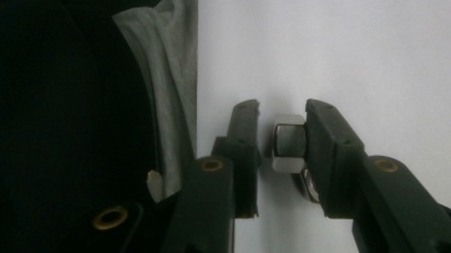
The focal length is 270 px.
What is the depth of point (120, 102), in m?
0.161
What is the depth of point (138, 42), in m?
0.201
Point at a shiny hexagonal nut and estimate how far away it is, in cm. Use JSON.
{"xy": [289, 130], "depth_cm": 9.1}
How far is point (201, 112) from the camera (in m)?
0.124
